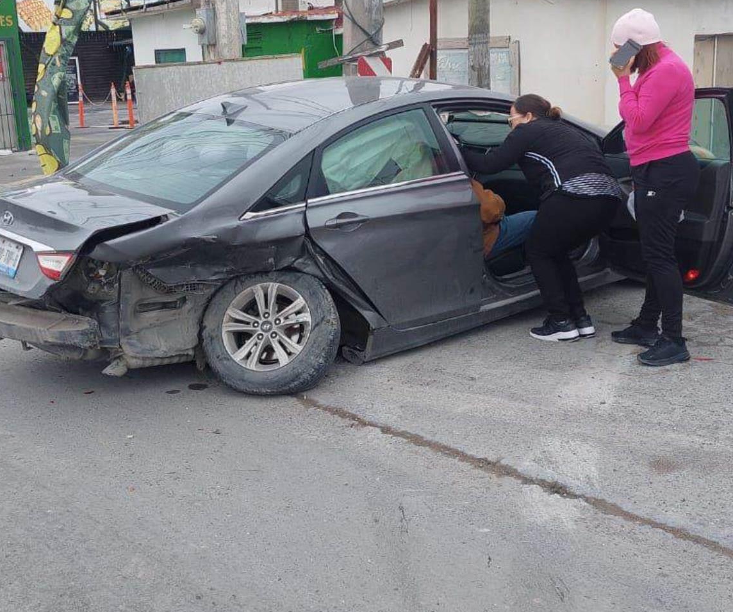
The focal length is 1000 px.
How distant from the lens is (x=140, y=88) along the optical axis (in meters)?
10.6

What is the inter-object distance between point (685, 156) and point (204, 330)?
2688 mm

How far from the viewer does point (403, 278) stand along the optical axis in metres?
5.40

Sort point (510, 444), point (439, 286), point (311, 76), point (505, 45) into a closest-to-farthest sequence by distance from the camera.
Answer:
point (510, 444)
point (439, 286)
point (505, 45)
point (311, 76)

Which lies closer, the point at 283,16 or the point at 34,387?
the point at 34,387

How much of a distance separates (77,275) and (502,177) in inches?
122

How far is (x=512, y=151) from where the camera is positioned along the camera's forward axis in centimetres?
564

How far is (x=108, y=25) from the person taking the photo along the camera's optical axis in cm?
3597

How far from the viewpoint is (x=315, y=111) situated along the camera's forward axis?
5.49m

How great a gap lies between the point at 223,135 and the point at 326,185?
0.71 metres

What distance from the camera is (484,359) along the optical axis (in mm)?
5709

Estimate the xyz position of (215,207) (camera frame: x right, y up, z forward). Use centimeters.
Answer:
(-74, 48, 488)

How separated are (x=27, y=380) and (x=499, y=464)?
2.66 metres

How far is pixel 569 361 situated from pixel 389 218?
133 cm

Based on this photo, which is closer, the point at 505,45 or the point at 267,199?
the point at 267,199

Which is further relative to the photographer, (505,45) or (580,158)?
(505,45)

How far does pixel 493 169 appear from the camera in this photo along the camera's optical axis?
5704 millimetres

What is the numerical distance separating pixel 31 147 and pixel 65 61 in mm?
8505

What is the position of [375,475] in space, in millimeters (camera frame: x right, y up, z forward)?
(37, -722, 4279)

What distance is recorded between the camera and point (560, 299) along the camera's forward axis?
5858mm

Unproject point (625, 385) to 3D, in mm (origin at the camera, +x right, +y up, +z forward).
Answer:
(1359, -416, 5256)

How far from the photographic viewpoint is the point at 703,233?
18.4ft

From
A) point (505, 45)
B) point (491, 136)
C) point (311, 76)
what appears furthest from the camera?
point (311, 76)
